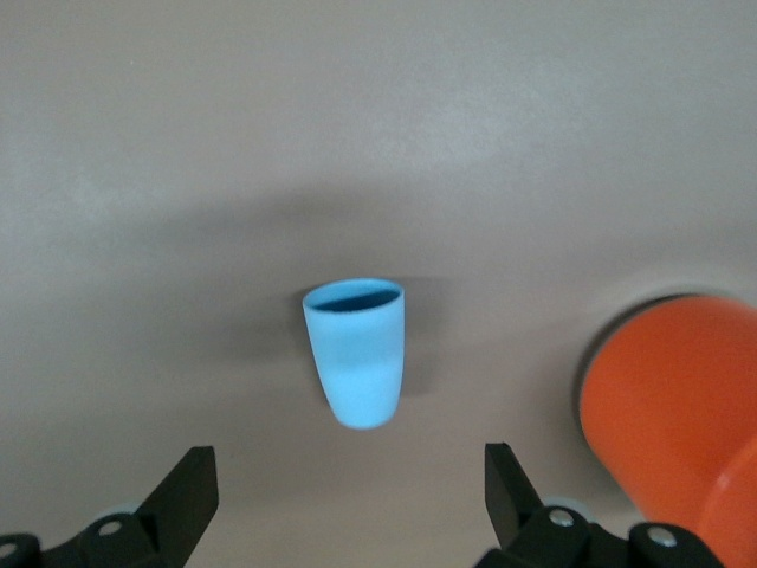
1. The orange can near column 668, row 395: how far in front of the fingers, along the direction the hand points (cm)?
13.4 cm or so.
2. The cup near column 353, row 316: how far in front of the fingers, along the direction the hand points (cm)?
16.7 cm or so.
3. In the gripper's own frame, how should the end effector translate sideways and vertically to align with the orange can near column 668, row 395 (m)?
It's 0.203 m to the right and 0.029 m down in the gripper's frame.
